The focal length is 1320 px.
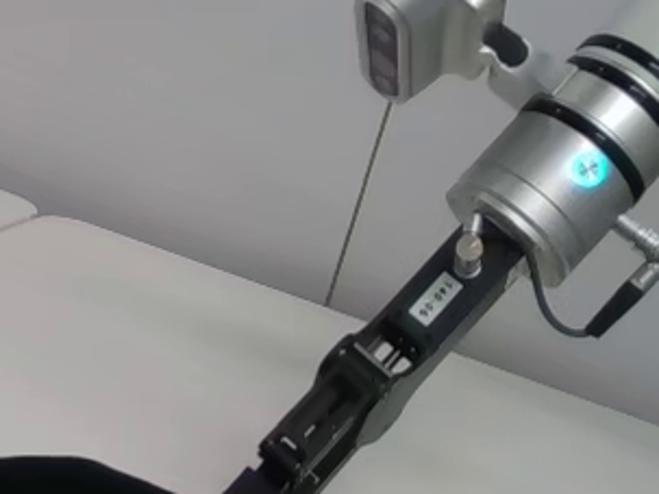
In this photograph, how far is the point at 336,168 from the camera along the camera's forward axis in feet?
2.727

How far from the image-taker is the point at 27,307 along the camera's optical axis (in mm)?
684

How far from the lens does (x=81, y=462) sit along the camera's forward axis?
0.511m

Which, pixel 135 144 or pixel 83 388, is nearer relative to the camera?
pixel 83 388

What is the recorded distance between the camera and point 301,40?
32.26 inches

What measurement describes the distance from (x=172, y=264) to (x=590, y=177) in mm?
388

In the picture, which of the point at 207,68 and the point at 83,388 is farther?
the point at 207,68

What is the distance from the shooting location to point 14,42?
0.858 meters

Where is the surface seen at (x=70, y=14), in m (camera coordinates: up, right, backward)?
(0.150, -0.166, -0.847)

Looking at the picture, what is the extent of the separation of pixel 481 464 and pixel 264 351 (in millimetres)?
136

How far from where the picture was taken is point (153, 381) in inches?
25.13

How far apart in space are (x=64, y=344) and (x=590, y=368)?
0.339 metres

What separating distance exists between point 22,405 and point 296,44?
337 mm

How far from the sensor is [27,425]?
55.3 cm

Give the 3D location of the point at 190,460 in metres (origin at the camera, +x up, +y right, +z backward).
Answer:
(-0.093, -0.060, -0.569)

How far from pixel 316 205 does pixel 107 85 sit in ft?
0.514

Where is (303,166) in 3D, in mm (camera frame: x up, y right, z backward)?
(51, -16, -835)

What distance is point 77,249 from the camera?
0.806m

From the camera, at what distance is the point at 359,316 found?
848mm

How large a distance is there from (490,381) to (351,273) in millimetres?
114
